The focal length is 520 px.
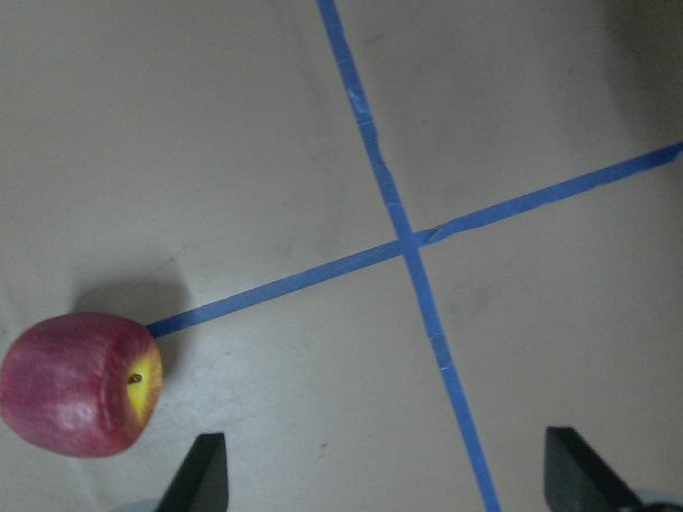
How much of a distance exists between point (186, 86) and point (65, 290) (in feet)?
0.47

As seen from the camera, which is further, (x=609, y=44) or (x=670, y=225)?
(x=670, y=225)

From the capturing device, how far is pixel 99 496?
1.129 ft

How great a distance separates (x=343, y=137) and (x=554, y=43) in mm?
133

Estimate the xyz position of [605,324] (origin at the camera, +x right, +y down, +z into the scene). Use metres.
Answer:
(0.169, 0.044, 0.333)

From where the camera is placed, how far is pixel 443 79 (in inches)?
11.94

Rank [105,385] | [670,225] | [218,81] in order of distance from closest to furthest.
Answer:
1. [105,385]
2. [218,81]
3. [670,225]

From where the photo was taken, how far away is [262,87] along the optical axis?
301 mm

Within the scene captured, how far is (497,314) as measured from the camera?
0.33 meters

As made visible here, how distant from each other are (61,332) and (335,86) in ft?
0.66

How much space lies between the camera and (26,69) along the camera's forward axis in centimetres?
29.6

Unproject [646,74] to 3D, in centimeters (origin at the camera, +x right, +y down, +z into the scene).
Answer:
(18.0, -10.7, 30.6)

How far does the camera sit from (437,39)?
0.982ft

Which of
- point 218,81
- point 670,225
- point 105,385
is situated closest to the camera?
point 105,385

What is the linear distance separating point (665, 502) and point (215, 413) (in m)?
0.31

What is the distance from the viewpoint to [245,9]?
29.3cm

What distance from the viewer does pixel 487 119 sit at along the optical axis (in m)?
0.31

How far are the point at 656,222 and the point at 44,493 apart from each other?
42.9 centimetres

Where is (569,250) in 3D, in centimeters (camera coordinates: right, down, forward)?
(14.1, -0.3, 32.4)

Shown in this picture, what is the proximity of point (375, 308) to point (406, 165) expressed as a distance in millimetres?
90

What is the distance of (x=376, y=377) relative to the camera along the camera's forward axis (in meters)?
0.33

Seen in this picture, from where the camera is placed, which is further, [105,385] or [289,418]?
[289,418]

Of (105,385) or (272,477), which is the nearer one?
(105,385)
